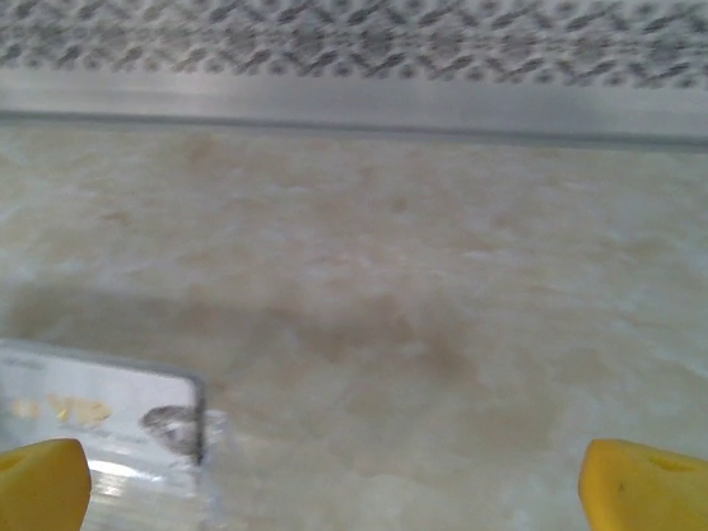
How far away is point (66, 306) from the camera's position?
13.33 inches

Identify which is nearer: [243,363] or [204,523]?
[204,523]

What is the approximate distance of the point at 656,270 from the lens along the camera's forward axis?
36.3 cm

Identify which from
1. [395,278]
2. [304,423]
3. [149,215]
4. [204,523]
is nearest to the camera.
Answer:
[204,523]

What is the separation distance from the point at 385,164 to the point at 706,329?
0.261 m

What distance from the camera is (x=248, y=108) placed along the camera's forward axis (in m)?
0.486

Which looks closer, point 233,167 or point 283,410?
point 283,410

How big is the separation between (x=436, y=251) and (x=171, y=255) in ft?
0.646

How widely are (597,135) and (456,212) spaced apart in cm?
18.3

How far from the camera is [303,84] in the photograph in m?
0.466

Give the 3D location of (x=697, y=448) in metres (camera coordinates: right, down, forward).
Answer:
(0.190, 0.102, 0.281)

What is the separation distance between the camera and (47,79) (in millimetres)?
477

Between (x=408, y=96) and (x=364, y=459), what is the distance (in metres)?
0.328

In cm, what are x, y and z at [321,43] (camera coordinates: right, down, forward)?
(-2.9, -19.2, 43.6)

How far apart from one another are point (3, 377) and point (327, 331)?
18.3 cm

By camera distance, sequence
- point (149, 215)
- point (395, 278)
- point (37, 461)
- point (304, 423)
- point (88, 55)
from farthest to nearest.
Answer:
1. point (88, 55)
2. point (149, 215)
3. point (395, 278)
4. point (304, 423)
5. point (37, 461)

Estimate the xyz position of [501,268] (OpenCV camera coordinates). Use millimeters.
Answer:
(105, 2, 363)

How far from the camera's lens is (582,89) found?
0.450 m

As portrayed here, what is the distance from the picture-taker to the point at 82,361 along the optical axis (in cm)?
18.6

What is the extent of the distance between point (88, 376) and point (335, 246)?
0.216 metres

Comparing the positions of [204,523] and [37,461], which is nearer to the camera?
[37,461]

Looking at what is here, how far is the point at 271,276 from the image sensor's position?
1.169 feet

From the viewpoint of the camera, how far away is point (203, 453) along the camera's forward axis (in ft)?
0.629
